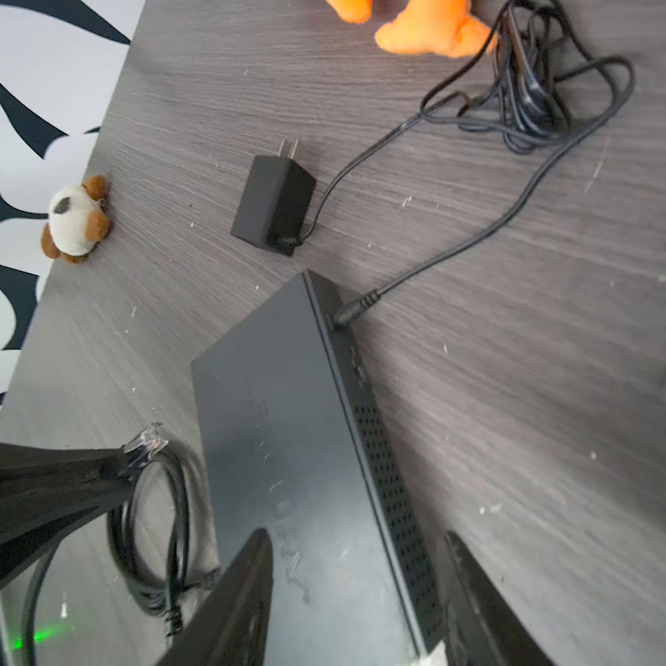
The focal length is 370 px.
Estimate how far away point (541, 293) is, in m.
0.15
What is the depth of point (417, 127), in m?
0.20
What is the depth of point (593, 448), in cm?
13.3
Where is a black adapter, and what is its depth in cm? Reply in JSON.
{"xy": [281, 186], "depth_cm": 21.6}
